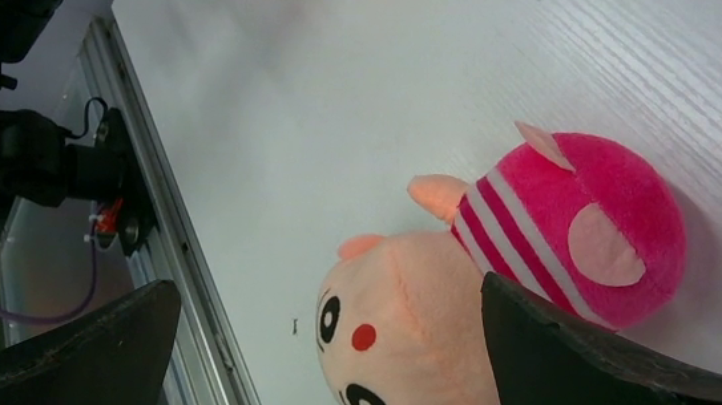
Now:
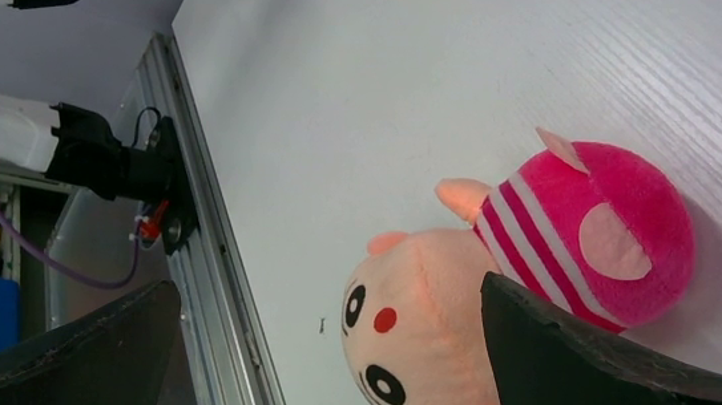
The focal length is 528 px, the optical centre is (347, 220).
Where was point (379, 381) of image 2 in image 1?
[361, 401]
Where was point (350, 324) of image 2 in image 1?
[326, 339]
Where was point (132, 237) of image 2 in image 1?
[87, 238]
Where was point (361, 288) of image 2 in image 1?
[335, 300]
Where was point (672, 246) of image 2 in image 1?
[665, 245]
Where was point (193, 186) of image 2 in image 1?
[148, 182]
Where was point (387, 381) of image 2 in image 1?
[370, 401]
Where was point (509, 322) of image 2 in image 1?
on the gripper
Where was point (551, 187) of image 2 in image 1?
[534, 187]
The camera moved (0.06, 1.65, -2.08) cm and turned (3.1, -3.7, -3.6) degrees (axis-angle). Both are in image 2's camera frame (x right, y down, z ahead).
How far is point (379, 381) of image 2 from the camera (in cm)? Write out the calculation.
In image 1: (361, 401)
Lens distortion: small
Without the rotation = (361, 401) rotated by (-3.1, 3.7, 3.6) degrees = (383, 436)
Parallax in y = 436 - 381 = 55 px
Pixels from centre = 436 - 220 = 216 px
Depth = (focal length · move down - pixels from centre · move ahead) / parallax = (528 · 1.65 - 216 · (-2.08)) / 55 = (871.2 - (-449.28)) / 55 = 1320.48 / 55 = 24.0 cm
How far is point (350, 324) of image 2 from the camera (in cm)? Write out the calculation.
In image 1: (326, 339)
Lens distortion: small
Without the rotation = (326, 339) rotated by (-3.1, 3.7, 3.6) degrees = (352, 369)
Parallax in y = 369 - 324 = 45 px
Pixels from centre = 369 - 220 = 149 px
Depth = (focal length · move down - pixels from centre · move ahead) / parallax = (528 · 1.65 - 149 · (-2.08)) / 45 = (871.2 - (-309.92)) / 45 = 1181.12 / 45 = 26.2 cm
